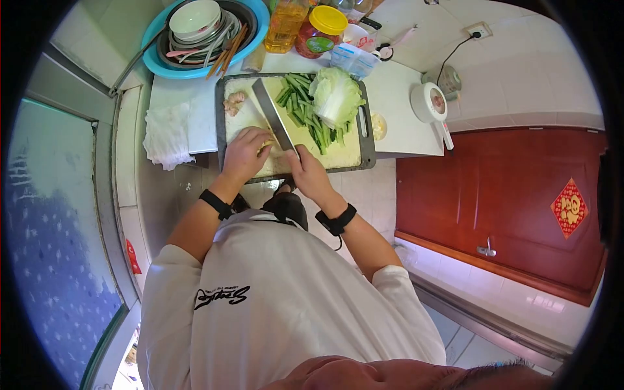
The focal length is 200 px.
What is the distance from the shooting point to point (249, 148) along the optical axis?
373 millimetres

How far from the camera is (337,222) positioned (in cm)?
40.2

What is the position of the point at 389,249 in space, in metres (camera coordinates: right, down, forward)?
(0.167, 0.106, 0.381)

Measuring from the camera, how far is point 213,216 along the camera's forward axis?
0.352 meters

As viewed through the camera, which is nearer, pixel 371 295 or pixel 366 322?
pixel 366 322

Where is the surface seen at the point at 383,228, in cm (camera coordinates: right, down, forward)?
(62.7, 24.8, 158.0)

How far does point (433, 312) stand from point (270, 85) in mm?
1441

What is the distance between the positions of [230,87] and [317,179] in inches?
12.21

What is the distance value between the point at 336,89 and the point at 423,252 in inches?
55.27

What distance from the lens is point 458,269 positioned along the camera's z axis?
3.257 ft

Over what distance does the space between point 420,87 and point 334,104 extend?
2.232 ft

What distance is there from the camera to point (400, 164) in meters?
1.534

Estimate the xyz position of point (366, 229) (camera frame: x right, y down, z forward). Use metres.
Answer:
(0.117, 0.062, 0.389)

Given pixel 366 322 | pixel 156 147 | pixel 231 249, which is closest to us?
pixel 366 322

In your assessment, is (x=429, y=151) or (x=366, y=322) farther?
(x=429, y=151)

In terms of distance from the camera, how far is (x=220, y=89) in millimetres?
391

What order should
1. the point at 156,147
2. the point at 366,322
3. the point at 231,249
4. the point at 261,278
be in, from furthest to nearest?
the point at 156,147 → the point at 231,249 → the point at 261,278 → the point at 366,322

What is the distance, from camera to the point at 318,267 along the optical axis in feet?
1.009

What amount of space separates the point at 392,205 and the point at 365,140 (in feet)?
3.846

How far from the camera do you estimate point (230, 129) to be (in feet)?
1.378

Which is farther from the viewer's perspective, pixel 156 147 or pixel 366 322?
pixel 156 147

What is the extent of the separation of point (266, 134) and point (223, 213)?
0.197m

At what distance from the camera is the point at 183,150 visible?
392mm
